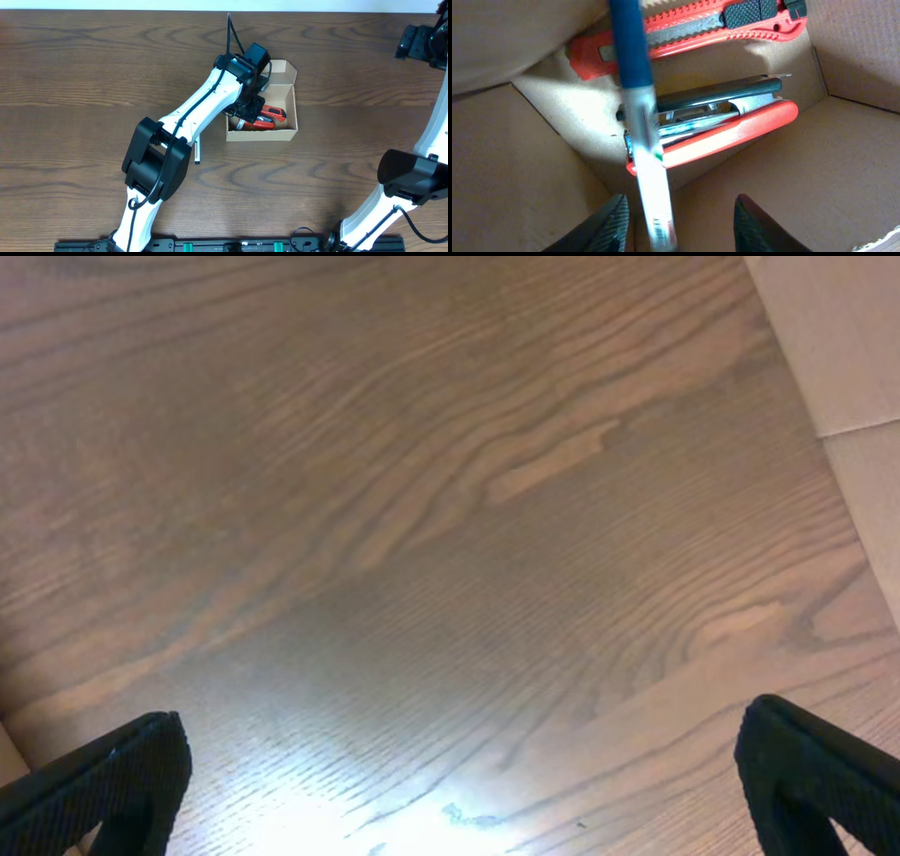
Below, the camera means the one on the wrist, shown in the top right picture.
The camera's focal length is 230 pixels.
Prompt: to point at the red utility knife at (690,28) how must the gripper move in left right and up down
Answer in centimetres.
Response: Right: 0.8 centimeters, then up: 6.5 centimeters.

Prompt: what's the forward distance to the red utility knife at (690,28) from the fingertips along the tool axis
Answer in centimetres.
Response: 7.9 centimeters.

